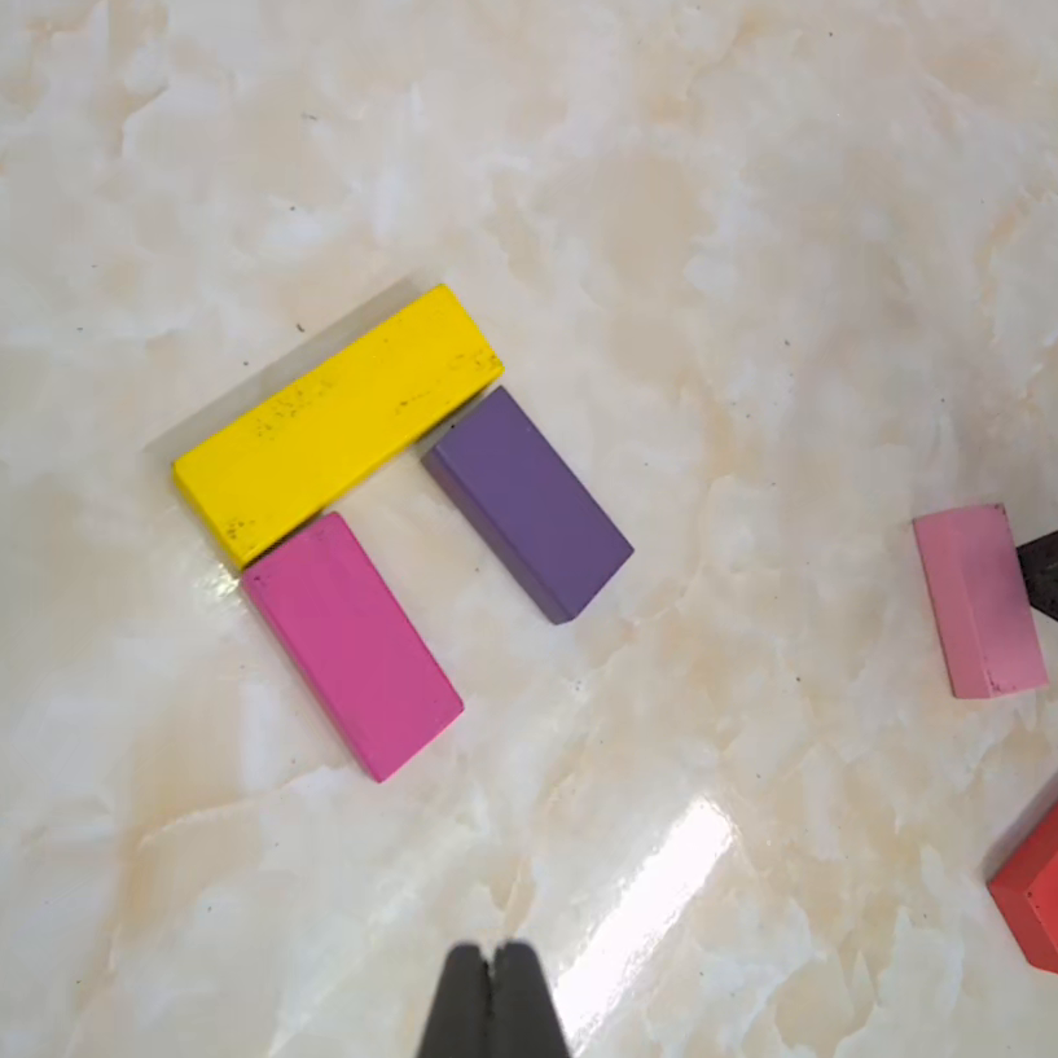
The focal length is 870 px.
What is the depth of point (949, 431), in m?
0.32
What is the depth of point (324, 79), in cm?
26.5
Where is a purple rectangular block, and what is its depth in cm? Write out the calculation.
Position in the image: (495, 462)
Edges: (459, 419), (597, 592)
Apparent size = sqrt((597 - 459)^2 + (592 - 419)^2) = 221 px
Actual size: about 5.9 cm
Distance from the camera = focal length * actual size / apparent size = 870 * 5.9 / 221 = 23.2 cm
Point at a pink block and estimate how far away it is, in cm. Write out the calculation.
Position in the image: (321, 597)
Edges: (285, 541), (422, 747)
Apparent size = sqrt((422 - 285)^2 + (747 - 541)^2) = 247 px
Actual size: about 5.9 cm
Distance from the camera = focal length * actual size / apparent size = 870 * 5.9 / 247 = 20.8 cm
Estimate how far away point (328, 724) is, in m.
0.23
